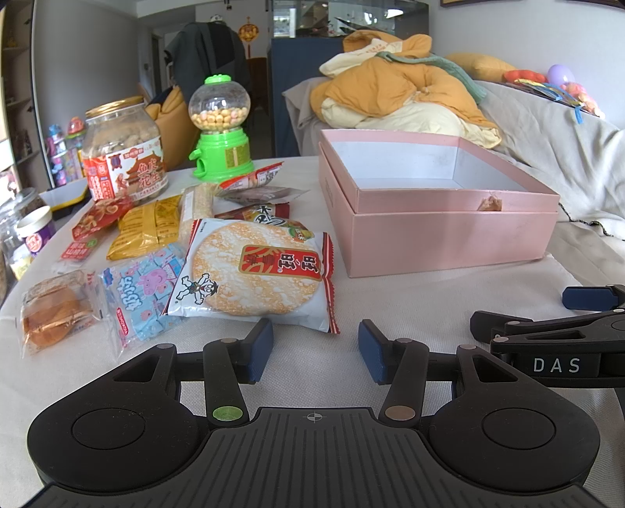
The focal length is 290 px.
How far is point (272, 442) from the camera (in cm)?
5.1
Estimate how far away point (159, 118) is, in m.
1.234
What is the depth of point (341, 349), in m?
0.158
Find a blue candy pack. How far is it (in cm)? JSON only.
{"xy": [137, 288], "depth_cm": 17.2}
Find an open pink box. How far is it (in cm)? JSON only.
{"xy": [449, 230], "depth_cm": 19.3}
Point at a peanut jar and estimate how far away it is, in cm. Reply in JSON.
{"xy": [123, 152], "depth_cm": 28.2}
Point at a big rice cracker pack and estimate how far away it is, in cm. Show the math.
Position in the image: (257, 270)
Opposite edges: (184, 265), (330, 281)
Span in the image = √((330 - 184)² + (281 - 265)²) = 147 px
True span ≈ 9.2 cm
Depth = focal length · true span / span in the image = 290 · 9.2 / 147 = 18.1 cm
